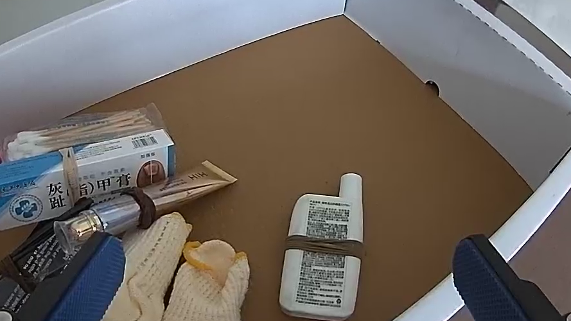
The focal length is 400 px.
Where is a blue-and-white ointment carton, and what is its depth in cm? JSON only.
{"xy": [77, 187], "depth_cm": 23.2}
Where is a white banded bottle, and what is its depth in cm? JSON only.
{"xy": [324, 260], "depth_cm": 24.1}
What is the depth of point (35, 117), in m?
0.306
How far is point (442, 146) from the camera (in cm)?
32.6
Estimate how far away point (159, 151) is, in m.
0.262
